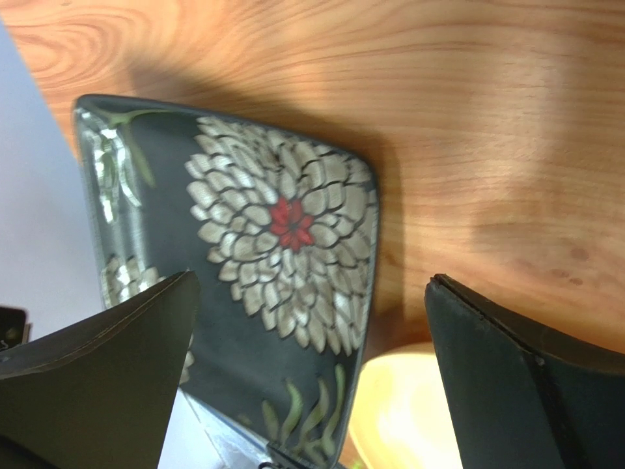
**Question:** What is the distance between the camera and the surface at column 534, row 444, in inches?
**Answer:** 3.0 inches.

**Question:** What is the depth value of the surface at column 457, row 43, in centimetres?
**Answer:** 12.4 centimetres.

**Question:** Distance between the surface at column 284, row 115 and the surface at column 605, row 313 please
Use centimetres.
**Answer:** 14.4 centimetres.

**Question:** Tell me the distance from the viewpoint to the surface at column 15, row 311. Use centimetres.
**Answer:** 34.4 centimetres.

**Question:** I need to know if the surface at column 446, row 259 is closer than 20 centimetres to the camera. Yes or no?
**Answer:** Yes.

